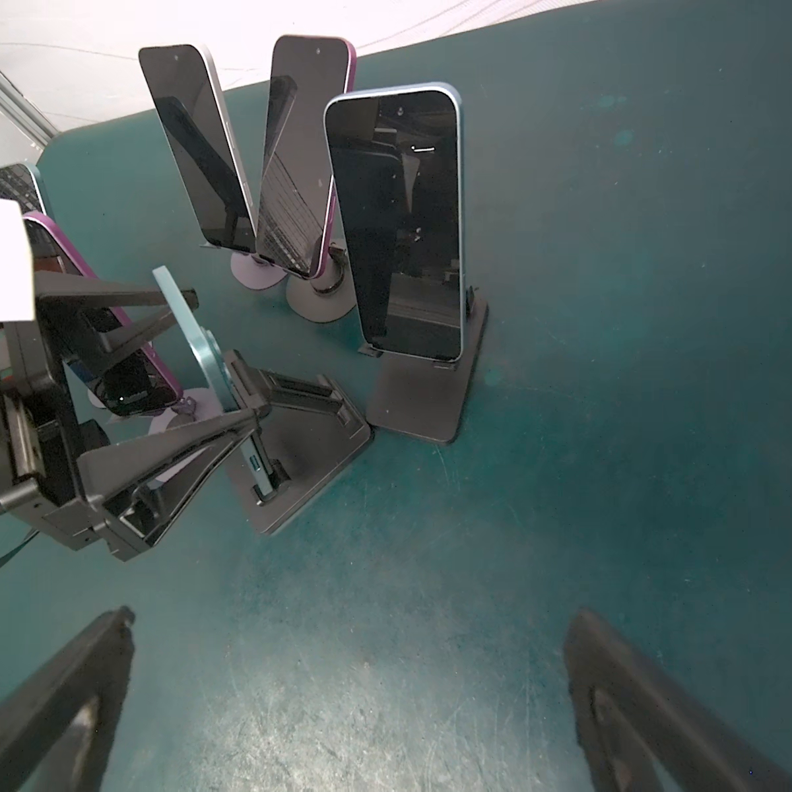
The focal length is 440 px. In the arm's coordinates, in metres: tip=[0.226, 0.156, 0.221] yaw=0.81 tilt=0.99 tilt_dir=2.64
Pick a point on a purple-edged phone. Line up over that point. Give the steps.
Purple-edged phone: pixel (314, 64)
Spot straight below the gripper: (472, 628)
Gap right in the image ~ -0.041 m
Gap up in the image ~ 0.314 m
Image right, in the arm's axes = (cos(yaw), sin(yaw)) = (cos(0.81), sin(0.81)) = (0.689, 0.724)
Image up, in the arm's axes = (-sin(yaw), cos(yaw)) = (-0.724, 0.689)
Move = gap right * image right + gap up * image up = -0.041 * (0.689, 0.724) + 0.314 * (-0.724, 0.689) = (-0.256, 0.187) m
Goal = tip + move = (0.226, 0.156) + (-0.256, 0.187) = (-0.030, 0.343) m
Distance to move = sqrt((-0.256)**2 + 0.187**2) = 0.317 m
Lined up before moving (within 0.02 m)? 0.317 >= 0.02, so no
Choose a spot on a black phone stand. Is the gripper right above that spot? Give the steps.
Black phone stand: pixel (420, 389)
Spot straight below the gripper: (472, 628)
Gap right in the image ~ -0.017 m
Gap up in the image ~ 0.148 m
Image right, in the arm's axes = (cos(yaw), sin(yaw)) = (cos(0.81), sin(0.81)) = (0.689, 0.724)
Image up, in the arm's axes = (-sin(yaw), cos(yaw)) = (-0.724, 0.689)
Move = gap right * image right + gap up * image up = -0.017 * (0.689, 0.724) + 0.148 * (-0.724, 0.689) = (-0.119, 0.090) m
Goal = tip + move = (0.226, 0.156) + (-0.119, 0.090) = (0.107, 0.246) m
Distance to move = sqrt((-0.119)**2 + 0.090**2) = 0.149 m
Lined up (within 0.02 m)? 0.149 >= 0.02, so no
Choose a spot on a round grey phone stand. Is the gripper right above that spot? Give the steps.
Round grey phone stand: pixel (323, 298)
Spot straight below the gripper: (472, 628)
Gap right in the image ~ -0.098 m
Gap up in the image ~ 0.251 m
Image right, in the arm's axes = (cos(yaw), sin(yaw)) = (cos(0.81), sin(0.81)) = (0.689, 0.724)
Image up, in the arm's axes = (-sin(yaw), cos(yaw)) = (-0.724, 0.689)
Move = gap right * image right + gap up * image up = -0.098 * (0.689, 0.724) + 0.251 * (-0.724, 0.689) = (-0.249, 0.102) m
Goal = tip + move = (0.226, 0.156) + (-0.249, 0.102) = (-0.023, 0.258) m
Distance to move = sqrt((-0.249)**2 + 0.102**2) = 0.269 m
Lined up (within 0.02 m)? 0.269 >= 0.02, so no
